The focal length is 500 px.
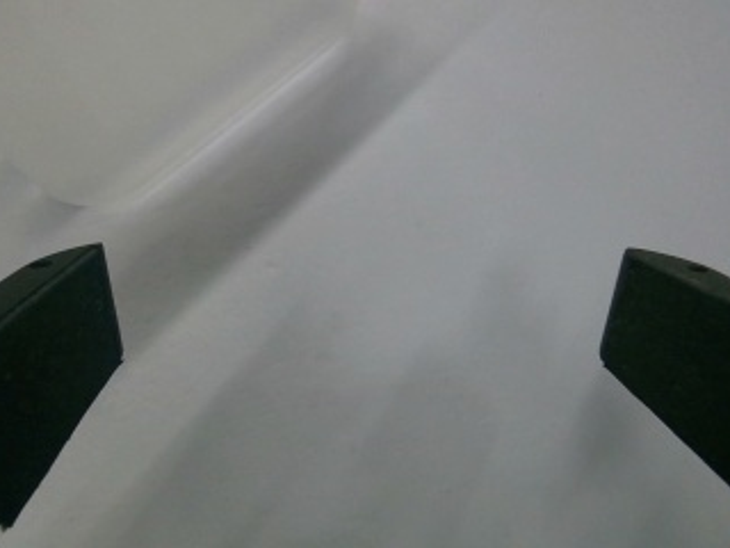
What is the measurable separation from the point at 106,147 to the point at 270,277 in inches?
2.38

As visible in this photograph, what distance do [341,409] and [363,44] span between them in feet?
0.445

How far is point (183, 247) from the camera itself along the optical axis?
14.7cm

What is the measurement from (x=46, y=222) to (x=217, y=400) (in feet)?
0.282

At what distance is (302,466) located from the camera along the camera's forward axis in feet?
0.387

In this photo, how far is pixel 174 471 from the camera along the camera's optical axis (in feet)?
0.385

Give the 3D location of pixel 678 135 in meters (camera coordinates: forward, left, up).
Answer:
(0.163, -0.098, 0.044)

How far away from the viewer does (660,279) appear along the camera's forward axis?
0.263ft

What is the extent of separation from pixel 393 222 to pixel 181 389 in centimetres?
7.6

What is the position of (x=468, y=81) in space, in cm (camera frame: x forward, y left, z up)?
(17.6, -3.6, 6.8)

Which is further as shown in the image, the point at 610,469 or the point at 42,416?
the point at 610,469

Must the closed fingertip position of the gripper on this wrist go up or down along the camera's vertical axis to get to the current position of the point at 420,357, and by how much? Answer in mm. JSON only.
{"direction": "down", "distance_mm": 20}

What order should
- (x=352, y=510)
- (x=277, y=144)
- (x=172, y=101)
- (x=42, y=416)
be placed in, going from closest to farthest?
(x=42, y=416)
(x=352, y=510)
(x=172, y=101)
(x=277, y=144)

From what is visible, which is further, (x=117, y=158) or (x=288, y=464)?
(x=117, y=158)

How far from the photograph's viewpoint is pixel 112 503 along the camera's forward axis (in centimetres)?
11.4

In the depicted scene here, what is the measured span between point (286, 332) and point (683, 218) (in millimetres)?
118

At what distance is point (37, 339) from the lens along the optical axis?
6.6 centimetres

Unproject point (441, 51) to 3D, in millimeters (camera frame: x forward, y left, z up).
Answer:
(184, -28, 82)

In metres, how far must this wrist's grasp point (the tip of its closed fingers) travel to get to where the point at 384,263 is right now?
0.032

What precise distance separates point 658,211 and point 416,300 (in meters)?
0.076

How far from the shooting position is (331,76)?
0.588 feet

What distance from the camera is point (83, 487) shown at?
0.116 metres

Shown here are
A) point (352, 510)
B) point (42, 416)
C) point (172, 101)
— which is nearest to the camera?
point (42, 416)

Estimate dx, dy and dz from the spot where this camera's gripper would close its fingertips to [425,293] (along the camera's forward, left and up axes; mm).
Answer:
(27, -15, -3)

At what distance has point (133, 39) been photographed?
11.9cm

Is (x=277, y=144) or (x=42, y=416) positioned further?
(x=277, y=144)

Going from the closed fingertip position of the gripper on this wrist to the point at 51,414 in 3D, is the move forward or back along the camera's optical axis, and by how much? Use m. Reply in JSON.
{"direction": "back", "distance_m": 0.043}
